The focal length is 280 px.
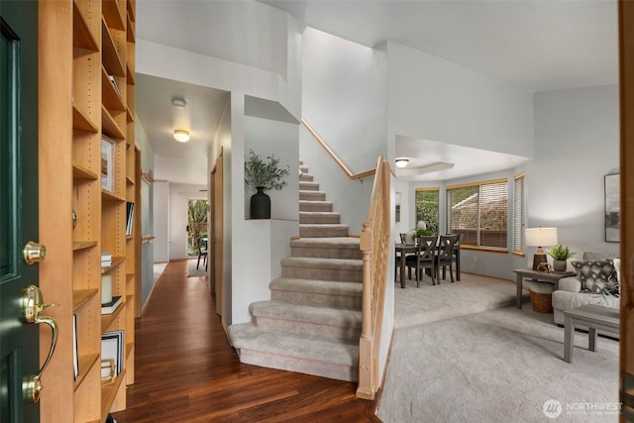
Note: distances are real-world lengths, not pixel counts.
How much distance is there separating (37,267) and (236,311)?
2.20 metres

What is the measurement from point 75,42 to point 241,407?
2230 millimetres

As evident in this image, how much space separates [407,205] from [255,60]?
5943mm

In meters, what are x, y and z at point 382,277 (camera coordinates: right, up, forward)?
(0.56, -0.56, 2.40)

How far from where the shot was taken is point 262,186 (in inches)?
132

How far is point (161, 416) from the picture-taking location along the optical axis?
1826mm

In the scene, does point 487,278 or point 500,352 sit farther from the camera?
point 487,278

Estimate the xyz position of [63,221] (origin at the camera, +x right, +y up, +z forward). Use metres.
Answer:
(-0.84, -0.03, 0.94)

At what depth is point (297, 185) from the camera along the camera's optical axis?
13.0 feet

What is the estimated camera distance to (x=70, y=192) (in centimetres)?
97

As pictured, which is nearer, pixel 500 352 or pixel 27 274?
pixel 27 274

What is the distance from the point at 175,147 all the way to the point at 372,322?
14.6 ft

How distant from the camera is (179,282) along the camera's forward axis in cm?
592

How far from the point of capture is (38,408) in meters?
0.86

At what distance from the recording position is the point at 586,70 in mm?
3969

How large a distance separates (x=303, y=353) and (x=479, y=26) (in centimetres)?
385

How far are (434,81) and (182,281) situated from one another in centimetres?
589

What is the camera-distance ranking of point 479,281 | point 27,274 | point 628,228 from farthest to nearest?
point 479,281, point 27,274, point 628,228

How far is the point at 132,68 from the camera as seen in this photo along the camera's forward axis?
2078mm

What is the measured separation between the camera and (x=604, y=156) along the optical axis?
4211mm

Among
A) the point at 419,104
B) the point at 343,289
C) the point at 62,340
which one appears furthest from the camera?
the point at 419,104

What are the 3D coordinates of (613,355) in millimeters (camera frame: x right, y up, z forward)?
(2951, -1429, 2832)

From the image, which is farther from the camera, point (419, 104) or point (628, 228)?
point (419, 104)
